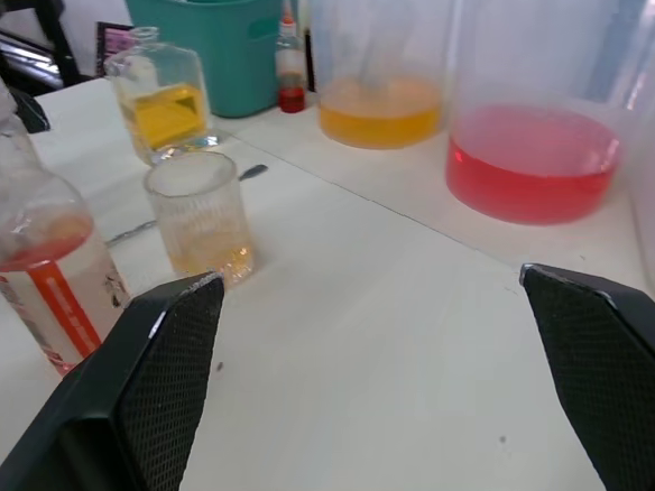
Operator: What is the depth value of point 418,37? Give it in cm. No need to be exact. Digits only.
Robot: 48
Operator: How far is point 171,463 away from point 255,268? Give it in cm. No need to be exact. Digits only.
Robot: 32
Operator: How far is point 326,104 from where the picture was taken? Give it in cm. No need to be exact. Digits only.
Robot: 55
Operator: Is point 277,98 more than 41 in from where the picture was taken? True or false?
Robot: false
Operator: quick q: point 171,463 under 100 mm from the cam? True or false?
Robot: true
